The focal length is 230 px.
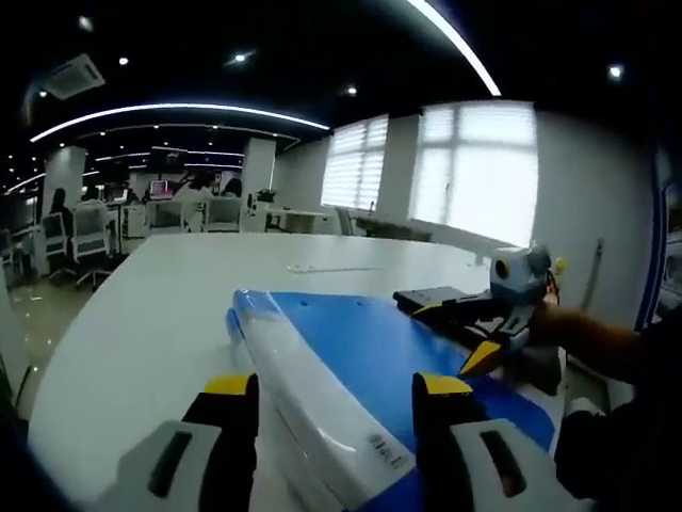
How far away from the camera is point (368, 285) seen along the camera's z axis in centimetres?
51.3

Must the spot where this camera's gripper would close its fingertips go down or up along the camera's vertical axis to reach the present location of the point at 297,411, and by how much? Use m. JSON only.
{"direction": "down", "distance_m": 0.027}

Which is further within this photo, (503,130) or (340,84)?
(340,84)

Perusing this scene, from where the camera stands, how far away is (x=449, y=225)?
2516 millimetres

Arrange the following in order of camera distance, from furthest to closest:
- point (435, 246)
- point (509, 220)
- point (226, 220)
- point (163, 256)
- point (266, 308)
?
point (226, 220), point (509, 220), point (435, 246), point (163, 256), point (266, 308)

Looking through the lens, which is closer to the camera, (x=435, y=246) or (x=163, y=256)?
(x=163, y=256)

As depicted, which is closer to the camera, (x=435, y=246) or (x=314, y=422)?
(x=314, y=422)

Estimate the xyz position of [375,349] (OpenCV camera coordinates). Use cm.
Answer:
(3.4, 7.0, 19.4)

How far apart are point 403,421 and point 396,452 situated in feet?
0.094

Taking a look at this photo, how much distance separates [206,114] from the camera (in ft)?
10.909

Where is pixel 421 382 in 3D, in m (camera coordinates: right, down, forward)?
(0.040, 0.054, 0.094)

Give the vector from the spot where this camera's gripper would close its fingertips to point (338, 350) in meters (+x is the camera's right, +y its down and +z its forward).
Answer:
(0.003, 0.014, 0.051)

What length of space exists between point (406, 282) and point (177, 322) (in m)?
0.524

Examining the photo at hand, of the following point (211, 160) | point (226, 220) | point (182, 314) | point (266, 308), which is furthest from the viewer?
point (211, 160)

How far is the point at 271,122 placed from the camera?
4.303 m

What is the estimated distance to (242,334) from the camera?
0.180m

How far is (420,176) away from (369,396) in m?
3.181

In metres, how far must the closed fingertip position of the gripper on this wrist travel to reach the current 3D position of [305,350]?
0.043

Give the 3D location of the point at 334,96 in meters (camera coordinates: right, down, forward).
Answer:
(-0.070, -3.021, 3.042)

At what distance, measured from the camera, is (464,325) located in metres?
0.300

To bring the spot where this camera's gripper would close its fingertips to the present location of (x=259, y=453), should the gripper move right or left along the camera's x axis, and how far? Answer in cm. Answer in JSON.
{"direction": "left", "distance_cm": 5.7}

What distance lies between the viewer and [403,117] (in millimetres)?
2810

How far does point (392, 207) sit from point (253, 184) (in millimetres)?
4092

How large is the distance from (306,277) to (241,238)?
1.594ft

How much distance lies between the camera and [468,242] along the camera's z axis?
2.326m

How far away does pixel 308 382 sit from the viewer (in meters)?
0.128

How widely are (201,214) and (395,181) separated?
2672mm
